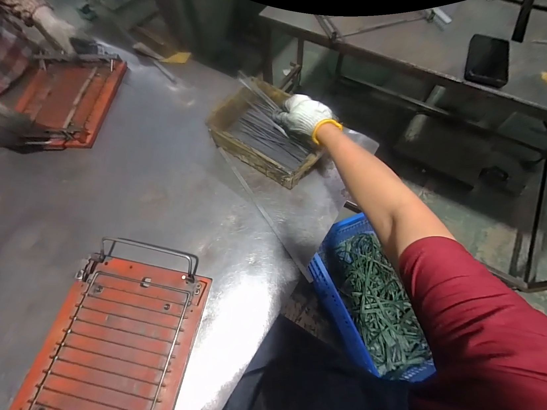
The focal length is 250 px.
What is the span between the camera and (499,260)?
113.4 centimetres

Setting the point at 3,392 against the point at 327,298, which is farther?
the point at 327,298

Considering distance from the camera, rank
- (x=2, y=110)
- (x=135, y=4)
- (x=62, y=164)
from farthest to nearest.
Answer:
(x=135, y=4) → (x=62, y=164) → (x=2, y=110)

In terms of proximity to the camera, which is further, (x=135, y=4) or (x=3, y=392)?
(x=135, y=4)

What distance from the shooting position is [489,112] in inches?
49.27

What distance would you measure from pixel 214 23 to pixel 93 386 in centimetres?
167.1

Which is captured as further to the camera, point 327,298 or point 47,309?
point 327,298

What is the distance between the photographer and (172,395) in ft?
1.300

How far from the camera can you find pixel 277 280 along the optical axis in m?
0.479

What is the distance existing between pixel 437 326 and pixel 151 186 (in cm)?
55.1

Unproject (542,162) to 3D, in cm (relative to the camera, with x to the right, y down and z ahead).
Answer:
(129.6, -20.5, 122.1)

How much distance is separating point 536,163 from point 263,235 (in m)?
1.492

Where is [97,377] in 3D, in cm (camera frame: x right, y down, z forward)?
(-28.3, 27.9, 40.9)

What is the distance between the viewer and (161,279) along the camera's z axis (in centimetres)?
47.1

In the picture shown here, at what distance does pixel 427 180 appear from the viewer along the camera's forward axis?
129.2cm

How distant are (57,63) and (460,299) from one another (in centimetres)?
102.8

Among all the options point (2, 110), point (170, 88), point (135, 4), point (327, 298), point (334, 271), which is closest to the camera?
point (2, 110)

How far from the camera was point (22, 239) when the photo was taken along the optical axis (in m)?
0.515

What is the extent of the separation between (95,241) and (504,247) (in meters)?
1.503

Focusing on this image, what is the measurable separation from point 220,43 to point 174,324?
1549 millimetres

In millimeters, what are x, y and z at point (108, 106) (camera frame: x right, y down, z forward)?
(-429, -256, 661)

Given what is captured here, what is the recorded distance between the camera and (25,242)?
0.512 metres

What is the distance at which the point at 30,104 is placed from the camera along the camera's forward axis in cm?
65.9
